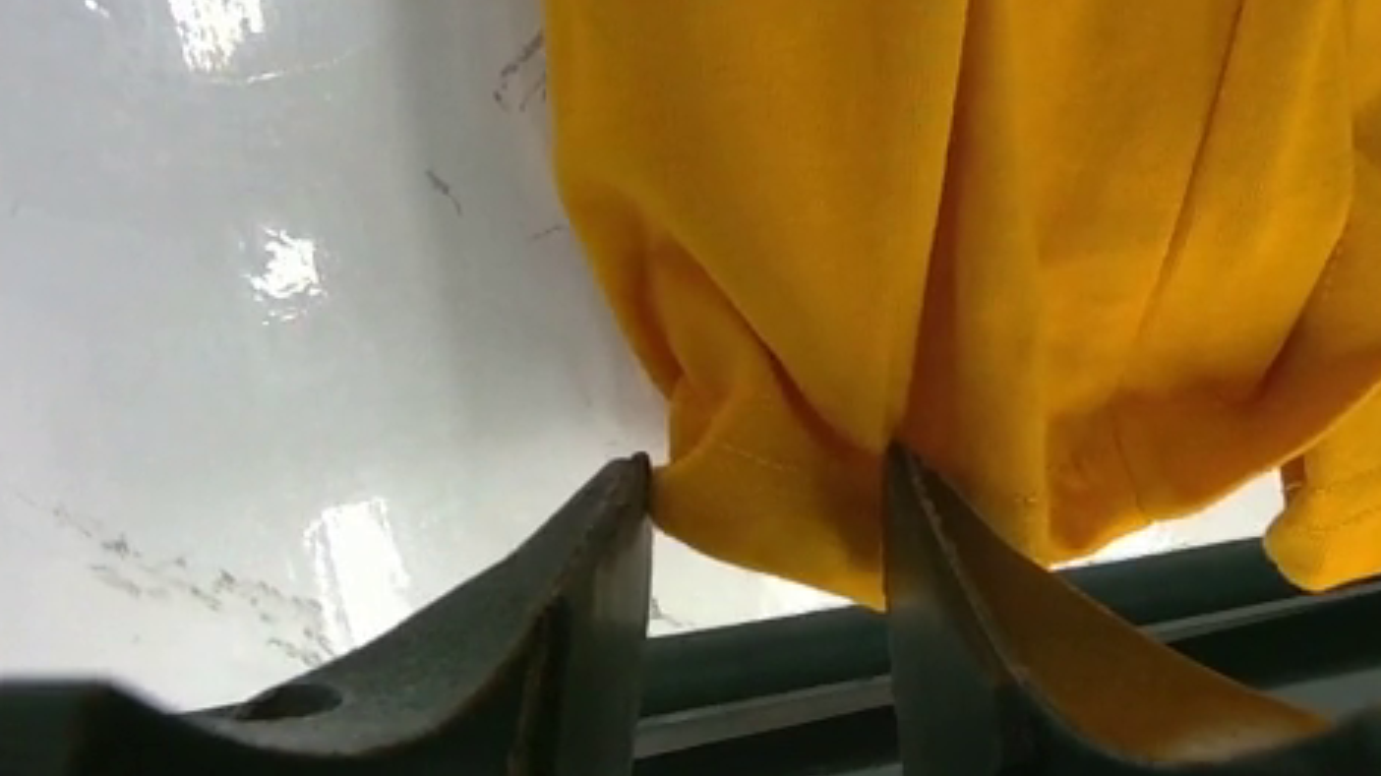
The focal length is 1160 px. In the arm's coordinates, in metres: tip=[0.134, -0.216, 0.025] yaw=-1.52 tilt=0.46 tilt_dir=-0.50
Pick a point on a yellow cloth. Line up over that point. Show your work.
Yellow cloth: at (1128, 57)
Where the gripper would land: (762, 484)
Offset right in the image ≈ 0.048 m
Offset up in the image ≈ 0.051 m
Image right, in the arm's axes = (cos(yaw), sin(yaw)) = (cos(-1.52), sin(-1.52)) = (0.051, -0.999)
Image up, in the arm's axes = (-sin(yaw), cos(yaw)) = (0.999, 0.051)
Move = offset right × image right + offset up × image up = 0.048 × (0.051, -0.999) + 0.051 × (0.999, 0.051) = (0.053, -0.045) m
Target = tip + move = (0.134, -0.216) + (0.053, -0.045) = (0.187, -0.261) m
Distance to move = √(0.053² + (-0.045)²) = 0.070 m
Lined up before the move (within 0.02 m)? 0.070 ≥ 0.02, so no
